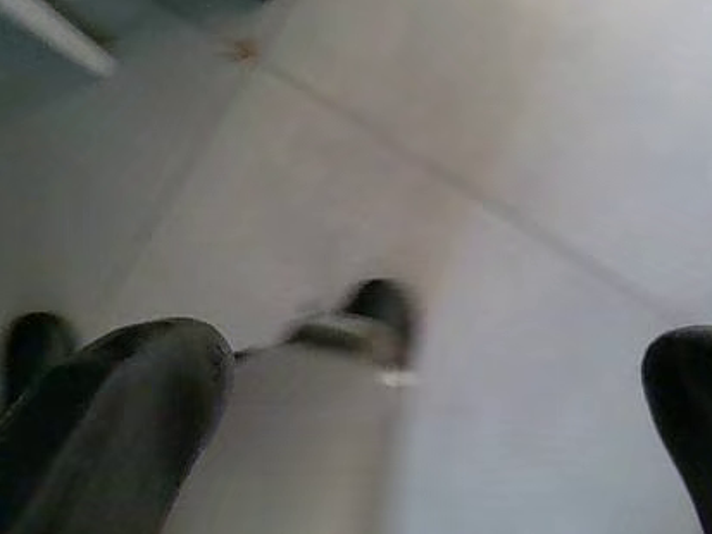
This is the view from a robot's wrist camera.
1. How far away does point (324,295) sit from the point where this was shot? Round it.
25in
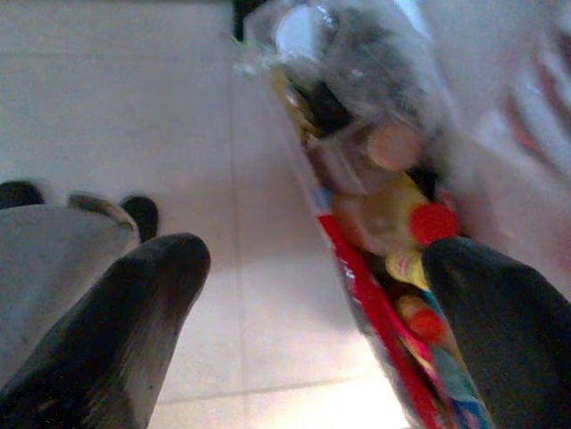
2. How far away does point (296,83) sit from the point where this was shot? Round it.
15in
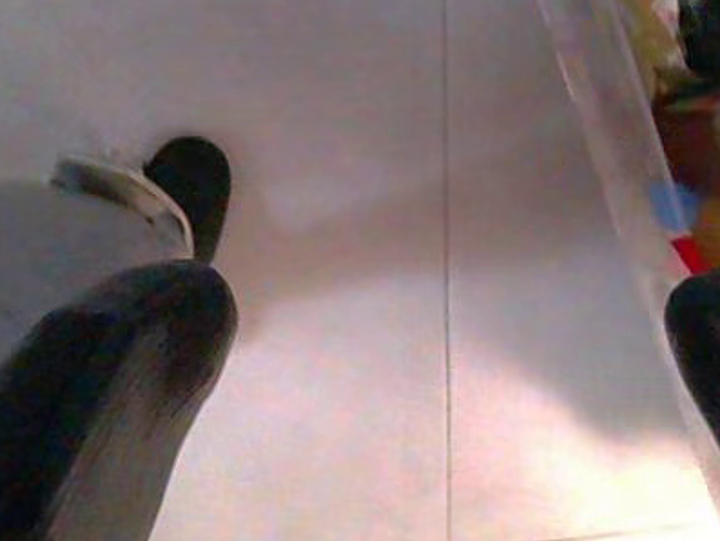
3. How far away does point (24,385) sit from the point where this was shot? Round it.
3in
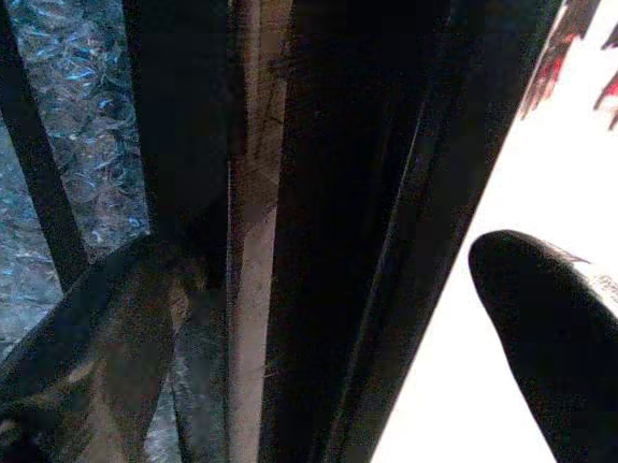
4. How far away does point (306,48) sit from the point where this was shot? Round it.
3in
